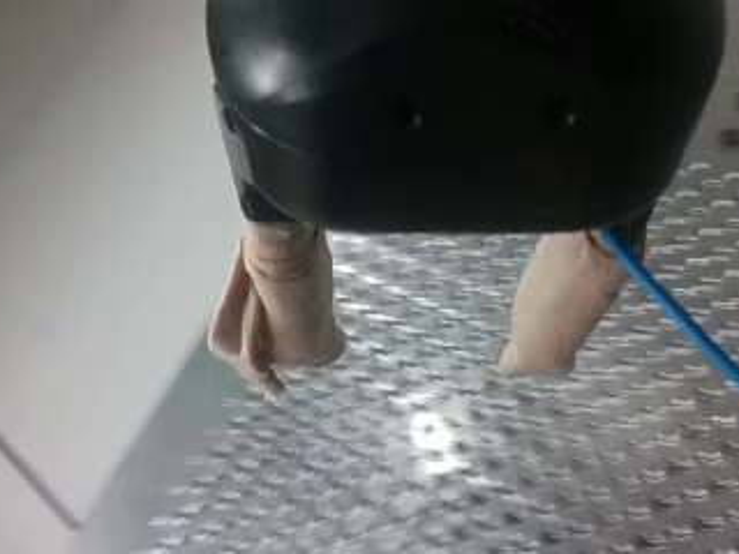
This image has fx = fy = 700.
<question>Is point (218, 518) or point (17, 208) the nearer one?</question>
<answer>point (218, 518)</answer>
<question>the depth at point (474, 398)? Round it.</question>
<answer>roughly 39 cm</answer>
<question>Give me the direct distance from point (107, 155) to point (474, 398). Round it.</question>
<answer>roughly 38 cm</answer>
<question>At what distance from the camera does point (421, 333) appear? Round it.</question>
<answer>roughly 42 cm</answer>
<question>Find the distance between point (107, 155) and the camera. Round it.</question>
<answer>roughly 59 cm</answer>
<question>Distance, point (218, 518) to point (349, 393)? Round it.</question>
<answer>roughly 10 cm</answer>
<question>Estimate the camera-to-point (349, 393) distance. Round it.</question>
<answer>roughly 41 cm</answer>
